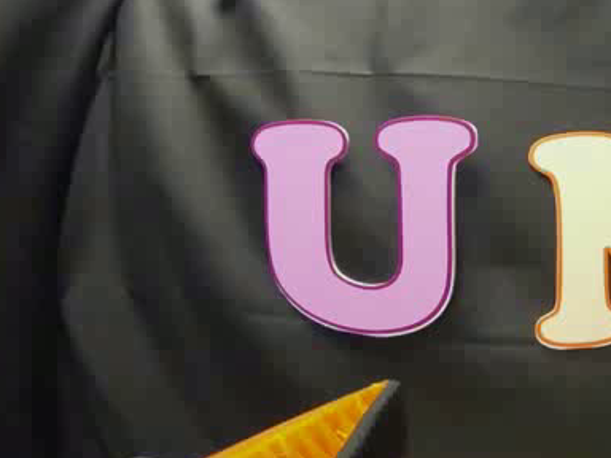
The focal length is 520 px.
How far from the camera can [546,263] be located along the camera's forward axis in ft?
1.910

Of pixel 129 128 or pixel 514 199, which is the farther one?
pixel 129 128

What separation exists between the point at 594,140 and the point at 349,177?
32.6 cm

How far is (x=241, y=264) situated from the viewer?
0.749m

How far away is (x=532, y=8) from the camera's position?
56.7 centimetres

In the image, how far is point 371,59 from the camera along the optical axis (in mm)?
661

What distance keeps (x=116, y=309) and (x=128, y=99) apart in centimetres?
39.8

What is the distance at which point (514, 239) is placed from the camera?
596mm

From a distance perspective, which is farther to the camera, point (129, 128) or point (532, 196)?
point (129, 128)

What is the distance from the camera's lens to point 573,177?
556 millimetres

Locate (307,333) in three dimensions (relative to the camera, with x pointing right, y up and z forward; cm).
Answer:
(-0.5, -16.5, 72.2)

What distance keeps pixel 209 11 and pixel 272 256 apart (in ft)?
1.452

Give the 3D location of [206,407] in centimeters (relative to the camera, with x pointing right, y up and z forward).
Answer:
(-20.3, -34.5, 84.4)

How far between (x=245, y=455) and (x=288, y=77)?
2.191 ft

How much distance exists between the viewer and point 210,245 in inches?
30.13

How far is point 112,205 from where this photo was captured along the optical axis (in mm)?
864

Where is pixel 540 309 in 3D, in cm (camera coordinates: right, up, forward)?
(28.8, -12.2, 58.9)

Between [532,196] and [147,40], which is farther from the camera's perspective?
[147,40]

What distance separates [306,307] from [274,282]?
6.2cm

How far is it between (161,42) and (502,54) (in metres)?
0.558

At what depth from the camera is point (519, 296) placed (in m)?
0.599
